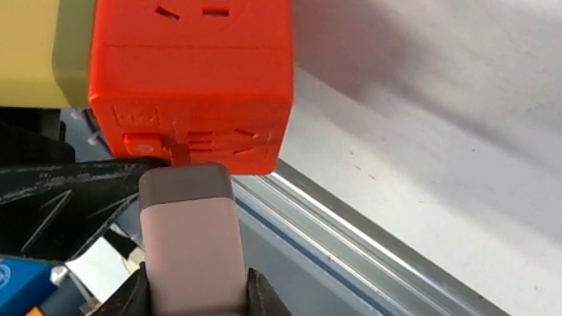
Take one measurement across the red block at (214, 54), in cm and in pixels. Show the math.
Physical size ≈ 5.7 cm
Opposite edges: (92, 54), (292, 54)
Size in pixels = 292 − 92 = 200 px
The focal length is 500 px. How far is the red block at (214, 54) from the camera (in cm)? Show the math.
Distance from the camera = focal length × physical size / size in pixels = 500 × 5.7 / 200 = 14.2 cm
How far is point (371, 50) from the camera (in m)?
0.17
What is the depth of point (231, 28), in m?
0.14
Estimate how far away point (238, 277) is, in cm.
13.0
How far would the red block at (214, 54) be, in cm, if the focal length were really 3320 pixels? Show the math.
Distance from the camera = focal length × physical size / size in pixels = 3320 × 5.7 / 200 = 94.6 cm
